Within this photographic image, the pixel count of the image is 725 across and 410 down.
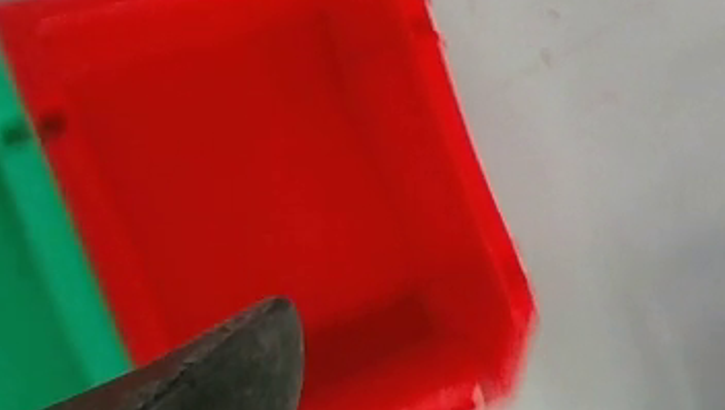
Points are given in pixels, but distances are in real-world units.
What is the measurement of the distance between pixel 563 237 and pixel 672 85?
0.312 ft

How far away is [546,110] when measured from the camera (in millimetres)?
386

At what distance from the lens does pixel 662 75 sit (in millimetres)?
403

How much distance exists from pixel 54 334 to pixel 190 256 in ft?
0.16

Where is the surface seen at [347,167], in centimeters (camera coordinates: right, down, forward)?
(-0.4, -1.4, 35.7)

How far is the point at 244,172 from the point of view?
13.68 inches

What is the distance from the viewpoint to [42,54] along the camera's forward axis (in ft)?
0.86

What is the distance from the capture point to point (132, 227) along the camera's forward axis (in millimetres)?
336

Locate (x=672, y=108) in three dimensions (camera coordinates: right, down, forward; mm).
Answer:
(148, -47, 404)

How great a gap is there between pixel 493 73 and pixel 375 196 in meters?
0.08

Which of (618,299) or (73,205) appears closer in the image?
(73,205)

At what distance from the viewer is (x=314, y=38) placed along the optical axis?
0.36 meters

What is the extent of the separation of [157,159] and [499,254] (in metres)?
0.13

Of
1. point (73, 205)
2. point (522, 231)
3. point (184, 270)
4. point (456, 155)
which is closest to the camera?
point (73, 205)

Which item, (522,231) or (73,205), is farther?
(522,231)

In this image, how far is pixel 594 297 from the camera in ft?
1.28

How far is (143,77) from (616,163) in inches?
7.91

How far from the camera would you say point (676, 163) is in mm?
404

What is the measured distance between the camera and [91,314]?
261 millimetres

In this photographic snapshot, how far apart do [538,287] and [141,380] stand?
287mm

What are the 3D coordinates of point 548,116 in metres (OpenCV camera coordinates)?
(0.083, -0.039, 0.385)

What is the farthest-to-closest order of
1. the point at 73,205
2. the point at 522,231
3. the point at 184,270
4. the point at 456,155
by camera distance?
the point at 522,231 → the point at 184,270 → the point at 456,155 → the point at 73,205

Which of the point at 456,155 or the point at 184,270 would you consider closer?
the point at 456,155
